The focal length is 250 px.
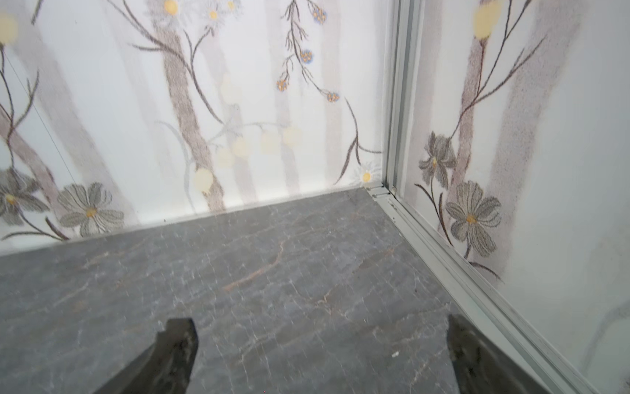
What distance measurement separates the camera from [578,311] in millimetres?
253

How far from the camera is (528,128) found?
26.8cm

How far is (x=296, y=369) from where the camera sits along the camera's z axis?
0.822 feet

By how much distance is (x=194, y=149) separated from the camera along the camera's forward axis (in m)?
0.470

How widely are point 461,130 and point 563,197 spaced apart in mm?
151

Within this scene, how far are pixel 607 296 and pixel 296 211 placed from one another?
0.393m

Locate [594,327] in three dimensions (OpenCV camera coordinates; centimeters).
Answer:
(27.7, 12.1, 24.2)

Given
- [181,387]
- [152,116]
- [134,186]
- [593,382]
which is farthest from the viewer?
[134,186]

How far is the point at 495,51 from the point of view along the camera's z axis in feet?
0.945

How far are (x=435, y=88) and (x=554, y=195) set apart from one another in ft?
0.729

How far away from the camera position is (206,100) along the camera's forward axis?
43.9 centimetres

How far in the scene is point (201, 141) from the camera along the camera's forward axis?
466mm

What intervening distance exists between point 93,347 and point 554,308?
0.514 meters

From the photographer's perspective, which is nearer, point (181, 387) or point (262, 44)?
point (181, 387)

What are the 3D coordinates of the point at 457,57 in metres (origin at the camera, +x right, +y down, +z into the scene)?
(0.203, -0.186, 0.344)

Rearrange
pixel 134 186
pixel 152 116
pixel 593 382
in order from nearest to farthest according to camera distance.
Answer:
1. pixel 593 382
2. pixel 152 116
3. pixel 134 186

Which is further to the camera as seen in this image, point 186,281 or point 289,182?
point 289,182

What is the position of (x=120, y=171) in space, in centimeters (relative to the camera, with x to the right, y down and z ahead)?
(-35.0, -4.3, 45.8)

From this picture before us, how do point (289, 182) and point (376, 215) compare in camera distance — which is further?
point (289, 182)

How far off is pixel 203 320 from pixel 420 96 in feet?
1.520

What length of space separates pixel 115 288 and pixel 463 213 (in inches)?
20.29

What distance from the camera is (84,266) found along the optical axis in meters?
0.393

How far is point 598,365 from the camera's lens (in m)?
0.245
